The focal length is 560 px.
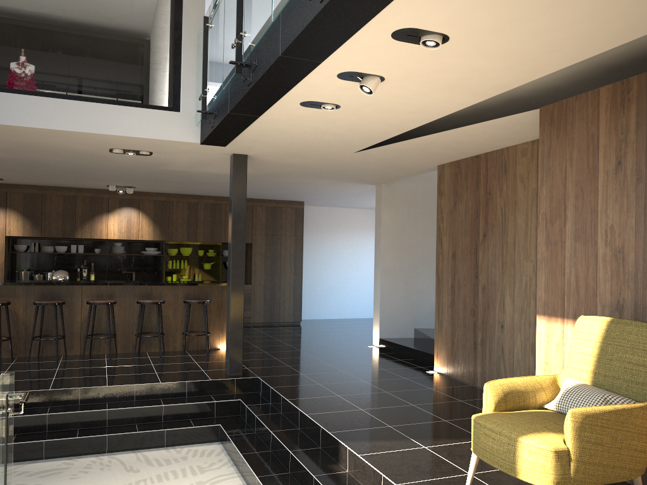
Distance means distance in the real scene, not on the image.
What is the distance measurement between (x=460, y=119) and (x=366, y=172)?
6.94 ft

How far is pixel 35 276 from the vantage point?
1063 centimetres

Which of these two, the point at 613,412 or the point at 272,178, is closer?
the point at 613,412

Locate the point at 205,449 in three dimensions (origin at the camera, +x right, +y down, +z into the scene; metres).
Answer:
(-1.21, 2.05, 5.74)

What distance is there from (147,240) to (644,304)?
993 cm

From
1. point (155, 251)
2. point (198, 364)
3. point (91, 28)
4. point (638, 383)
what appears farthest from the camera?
point (91, 28)

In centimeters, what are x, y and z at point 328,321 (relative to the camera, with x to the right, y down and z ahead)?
(11, 164, 1286)

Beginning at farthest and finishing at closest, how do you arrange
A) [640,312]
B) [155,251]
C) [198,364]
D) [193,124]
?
[155,251] → [198,364] → [193,124] → [640,312]

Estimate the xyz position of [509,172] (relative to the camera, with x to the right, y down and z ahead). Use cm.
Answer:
(201, -84, 604)

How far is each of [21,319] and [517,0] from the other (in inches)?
294

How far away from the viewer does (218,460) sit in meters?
5.47

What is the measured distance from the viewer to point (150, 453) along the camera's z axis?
5.62 metres

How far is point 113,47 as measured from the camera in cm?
2572

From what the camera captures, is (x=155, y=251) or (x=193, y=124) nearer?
(x=193, y=124)

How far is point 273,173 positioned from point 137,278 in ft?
16.4

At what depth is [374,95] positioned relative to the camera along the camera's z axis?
4.29m

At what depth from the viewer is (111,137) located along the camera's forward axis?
604 centimetres

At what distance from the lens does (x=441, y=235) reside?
7209 mm

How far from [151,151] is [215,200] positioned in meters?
4.84

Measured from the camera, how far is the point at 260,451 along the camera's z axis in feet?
17.0

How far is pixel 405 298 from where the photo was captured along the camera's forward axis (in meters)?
9.32

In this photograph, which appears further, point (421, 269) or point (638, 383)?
point (421, 269)

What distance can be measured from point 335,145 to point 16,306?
499cm
